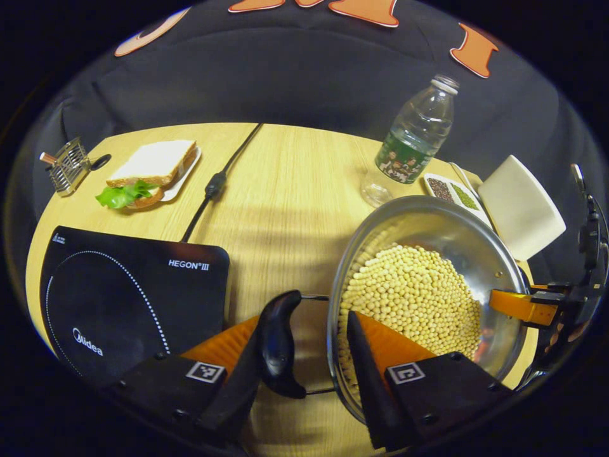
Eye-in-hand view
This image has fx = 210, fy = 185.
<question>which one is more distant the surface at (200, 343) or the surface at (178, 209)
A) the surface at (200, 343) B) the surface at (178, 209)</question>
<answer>B</answer>
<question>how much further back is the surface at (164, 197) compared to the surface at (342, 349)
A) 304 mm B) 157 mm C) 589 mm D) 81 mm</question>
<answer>D</answer>
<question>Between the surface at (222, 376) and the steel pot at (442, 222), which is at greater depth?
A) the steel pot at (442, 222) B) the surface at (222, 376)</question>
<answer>A</answer>
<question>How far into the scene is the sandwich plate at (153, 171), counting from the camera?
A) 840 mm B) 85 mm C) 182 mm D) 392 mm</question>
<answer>C</answer>
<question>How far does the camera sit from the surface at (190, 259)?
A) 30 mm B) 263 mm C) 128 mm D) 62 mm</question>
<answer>C</answer>
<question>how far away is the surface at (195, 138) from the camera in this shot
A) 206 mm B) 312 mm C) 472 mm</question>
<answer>B</answer>
